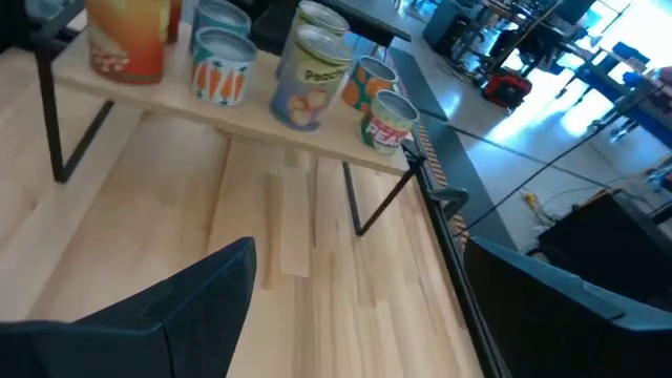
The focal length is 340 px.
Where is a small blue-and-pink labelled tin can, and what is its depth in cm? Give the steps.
Position in the image: (316, 68)
Endpoints: (293, 128), (329, 32)
Size in pixels = √((329 − 293)² + (128 − 32)²) = 103 px
Real size ≈ 11.3 cm
Depth = focal length × real size ÷ size in pixels = 340 × 11.3 ÷ 103 = 37.3 cm
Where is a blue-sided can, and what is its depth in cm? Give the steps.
Position in the image: (229, 15)
Endpoints: (192, 26), (250, 26)
Size in pixels = 250 − 192 = 58 px
Real size ≈ 6.6 cm
Depth = focal length × real size ÷ size in pixels = 340 × 6.6 ÷ 58 = 38.7 cm
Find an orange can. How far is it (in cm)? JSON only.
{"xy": [127, 22], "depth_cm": 29.5}
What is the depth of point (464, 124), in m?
3.395
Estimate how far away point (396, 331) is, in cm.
45.7
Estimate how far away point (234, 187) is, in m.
0.507
